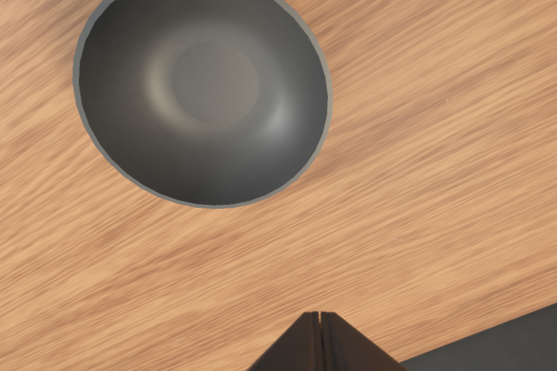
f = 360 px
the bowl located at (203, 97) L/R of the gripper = left
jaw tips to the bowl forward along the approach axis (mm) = 141
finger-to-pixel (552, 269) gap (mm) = 370
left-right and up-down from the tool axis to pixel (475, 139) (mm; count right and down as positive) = 132, -26
